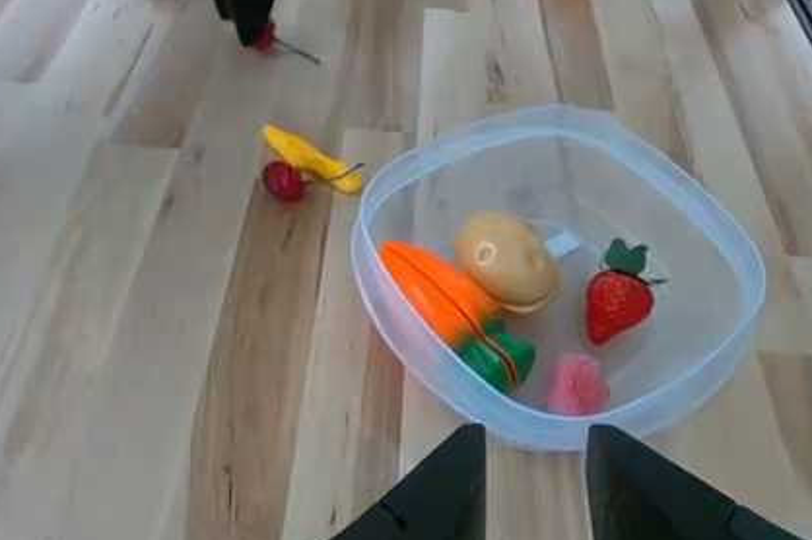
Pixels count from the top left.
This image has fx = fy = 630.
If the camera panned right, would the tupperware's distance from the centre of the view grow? No
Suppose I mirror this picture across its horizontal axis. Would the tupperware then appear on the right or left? Right
